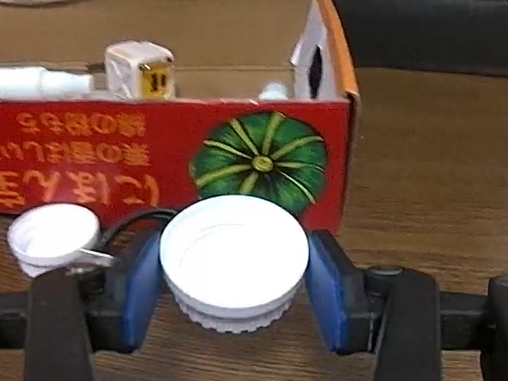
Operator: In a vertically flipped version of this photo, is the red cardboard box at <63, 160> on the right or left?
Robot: left
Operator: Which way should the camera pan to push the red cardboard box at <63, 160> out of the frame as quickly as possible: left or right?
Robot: right
